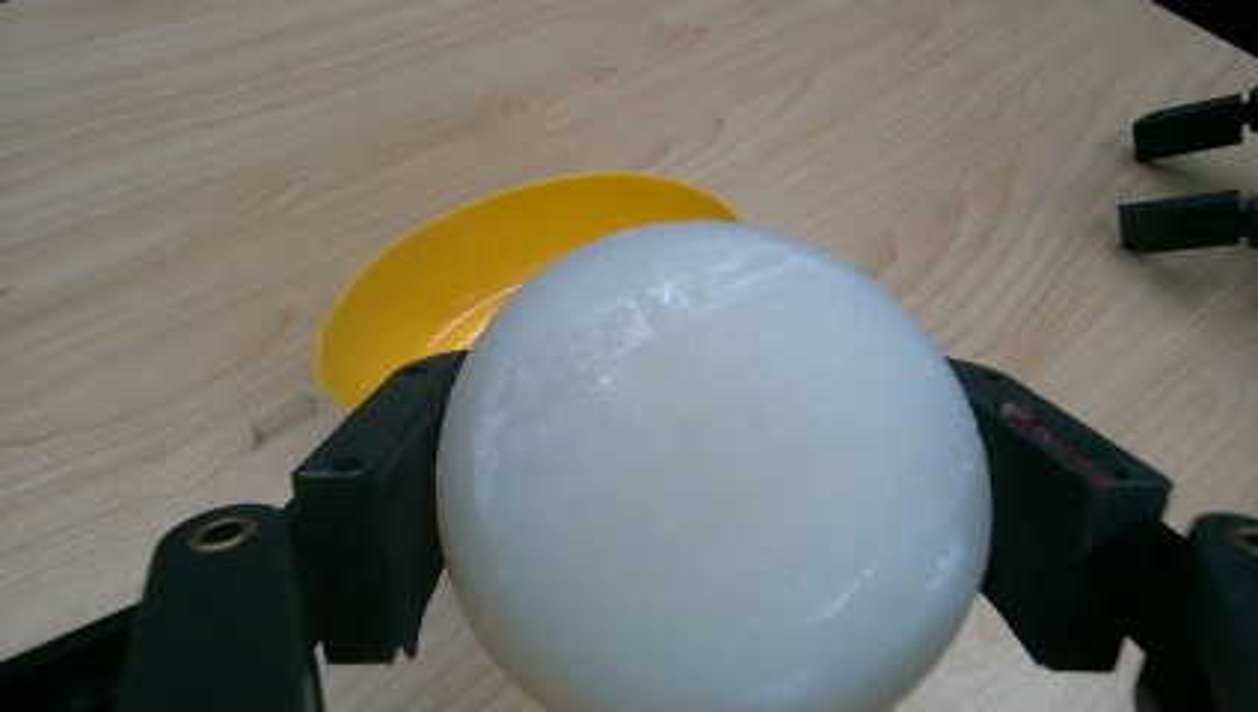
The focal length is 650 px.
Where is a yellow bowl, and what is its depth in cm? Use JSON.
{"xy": [449, 274], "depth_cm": 19.2}
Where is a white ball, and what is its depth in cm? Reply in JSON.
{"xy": [713, 479], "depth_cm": 6.8}
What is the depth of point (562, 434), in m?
0.07
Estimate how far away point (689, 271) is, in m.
0.08
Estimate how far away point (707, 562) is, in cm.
6.5
